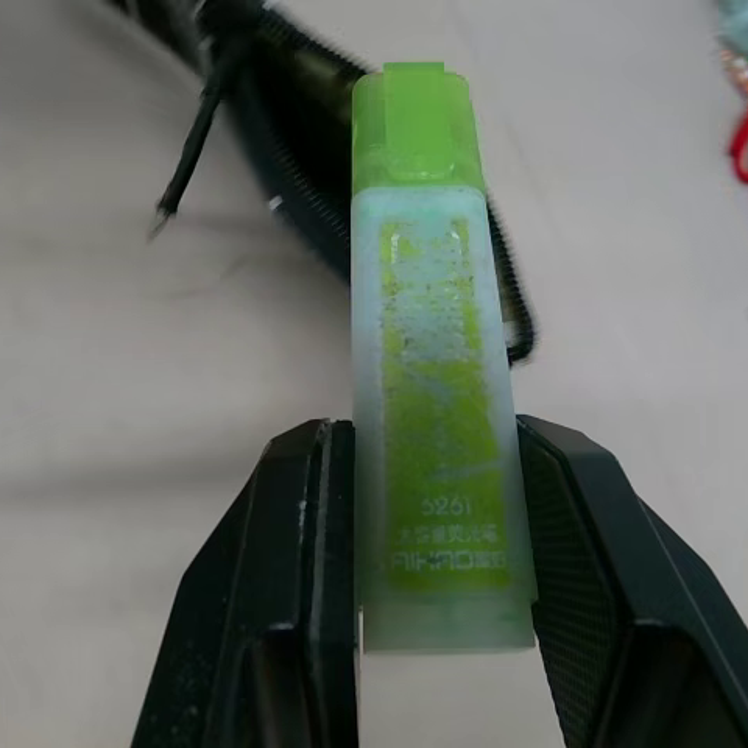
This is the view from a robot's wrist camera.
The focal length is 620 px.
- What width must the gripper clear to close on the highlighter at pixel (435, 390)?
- About 2.4 centimetres.
